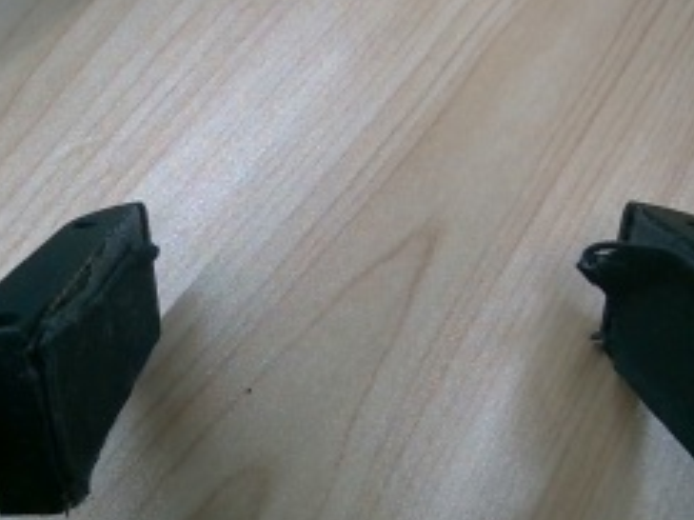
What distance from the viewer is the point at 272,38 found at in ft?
0.421

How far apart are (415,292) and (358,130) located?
3.5cm

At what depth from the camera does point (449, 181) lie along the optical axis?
115 millimetres

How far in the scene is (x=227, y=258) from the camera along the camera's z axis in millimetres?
107

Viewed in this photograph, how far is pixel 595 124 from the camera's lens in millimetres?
121

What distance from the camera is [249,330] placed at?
102 millimetres

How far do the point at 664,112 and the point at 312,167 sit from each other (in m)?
0.070

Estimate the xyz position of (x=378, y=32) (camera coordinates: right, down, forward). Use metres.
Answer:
(0.007, -0.047, 0.129)

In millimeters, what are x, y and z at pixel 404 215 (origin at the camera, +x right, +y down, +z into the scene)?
(10, -8, 111)

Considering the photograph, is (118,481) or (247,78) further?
(247,78)

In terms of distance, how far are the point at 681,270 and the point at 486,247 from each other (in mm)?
37

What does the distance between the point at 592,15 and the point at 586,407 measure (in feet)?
0.277

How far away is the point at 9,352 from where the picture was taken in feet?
0.196

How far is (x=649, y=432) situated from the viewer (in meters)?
0.097

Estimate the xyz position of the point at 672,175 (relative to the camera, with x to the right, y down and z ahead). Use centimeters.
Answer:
(6.1, -1.6, 11.6)

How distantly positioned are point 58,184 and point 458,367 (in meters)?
0.078

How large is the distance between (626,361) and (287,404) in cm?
5.2

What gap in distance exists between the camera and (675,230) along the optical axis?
8.2 centimetres

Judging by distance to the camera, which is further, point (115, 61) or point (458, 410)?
point (115, 61)

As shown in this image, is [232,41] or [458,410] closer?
[458,410]

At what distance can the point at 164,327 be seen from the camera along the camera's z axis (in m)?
0.102
